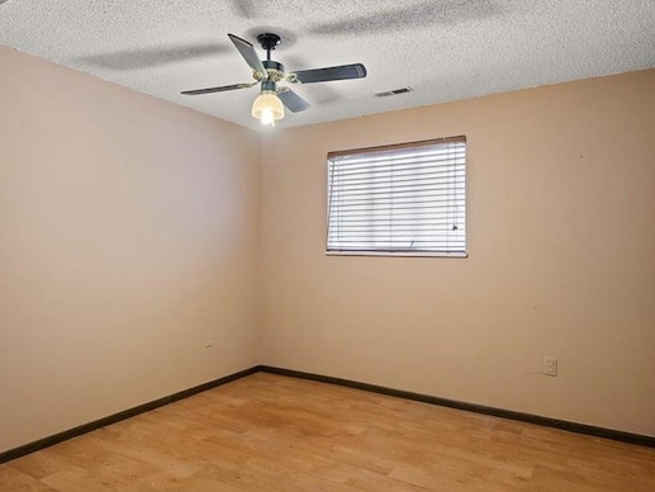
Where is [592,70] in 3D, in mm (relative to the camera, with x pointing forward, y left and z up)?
(3080, -1725, 1147)

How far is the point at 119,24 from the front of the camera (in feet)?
7.78

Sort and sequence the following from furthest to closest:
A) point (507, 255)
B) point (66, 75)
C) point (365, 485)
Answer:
point (507, 255) > point (66, 75) > point (365, 485)

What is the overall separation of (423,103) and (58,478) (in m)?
3.53

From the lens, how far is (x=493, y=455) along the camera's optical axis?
2.83 meters

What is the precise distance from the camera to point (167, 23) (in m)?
2.36

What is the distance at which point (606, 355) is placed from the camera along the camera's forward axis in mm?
3162

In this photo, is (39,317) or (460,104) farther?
(460,104)

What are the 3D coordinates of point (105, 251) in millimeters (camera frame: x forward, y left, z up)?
(3196, 1563, -40)

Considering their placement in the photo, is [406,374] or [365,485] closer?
[365,485]

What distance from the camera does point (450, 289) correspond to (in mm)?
3702

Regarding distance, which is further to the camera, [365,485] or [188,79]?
[188,79]

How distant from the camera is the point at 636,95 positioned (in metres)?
3.08

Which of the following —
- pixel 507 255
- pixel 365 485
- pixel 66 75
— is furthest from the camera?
pixel 507 255

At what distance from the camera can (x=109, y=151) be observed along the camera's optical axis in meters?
3.22

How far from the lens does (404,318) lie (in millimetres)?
3894

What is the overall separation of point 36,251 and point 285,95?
1.81m

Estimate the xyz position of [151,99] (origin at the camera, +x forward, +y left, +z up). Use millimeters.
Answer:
(3525, 1371, 1138)

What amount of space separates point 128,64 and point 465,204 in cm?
262

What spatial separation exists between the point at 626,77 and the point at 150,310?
371 cm

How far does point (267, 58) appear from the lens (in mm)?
2599

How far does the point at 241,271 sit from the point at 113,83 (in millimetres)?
1996

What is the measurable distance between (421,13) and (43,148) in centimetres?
237
